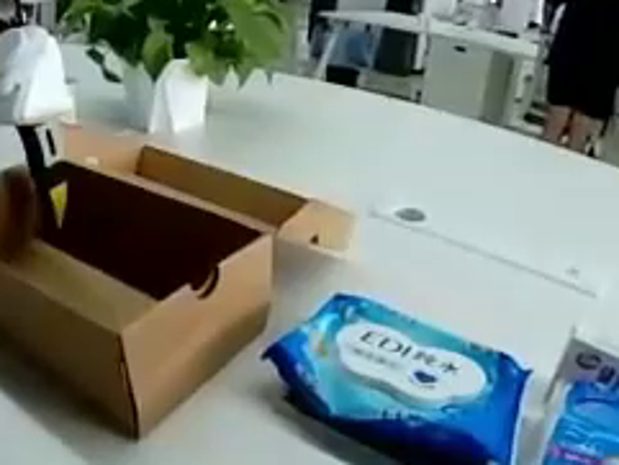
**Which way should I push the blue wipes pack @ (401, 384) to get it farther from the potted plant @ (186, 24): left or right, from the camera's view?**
Right

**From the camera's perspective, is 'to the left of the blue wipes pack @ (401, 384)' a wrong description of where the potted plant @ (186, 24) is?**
No

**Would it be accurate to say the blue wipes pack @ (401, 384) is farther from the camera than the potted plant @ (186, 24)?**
No

